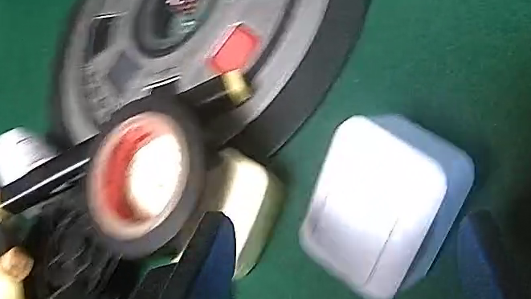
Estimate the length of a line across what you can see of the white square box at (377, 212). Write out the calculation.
Actual size ≈ 5.3 cm
Edges: (340, 282), (422, 128)
Apparent size = sqrt((422 - 340)^2 + (282 - 128)^2) = 174 px
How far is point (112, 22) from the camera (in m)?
0.280
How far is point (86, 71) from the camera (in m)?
0.273
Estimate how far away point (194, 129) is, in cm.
16.9
